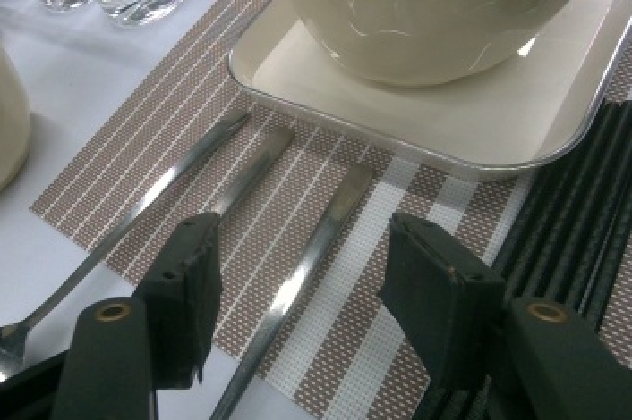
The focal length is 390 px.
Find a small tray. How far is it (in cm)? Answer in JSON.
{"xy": [486, 126], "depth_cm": 15.6}
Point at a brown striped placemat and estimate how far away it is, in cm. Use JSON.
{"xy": [342, 365], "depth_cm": 13.0}
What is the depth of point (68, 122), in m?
0.225
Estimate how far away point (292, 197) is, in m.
0.165
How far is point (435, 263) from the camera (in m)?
0.077
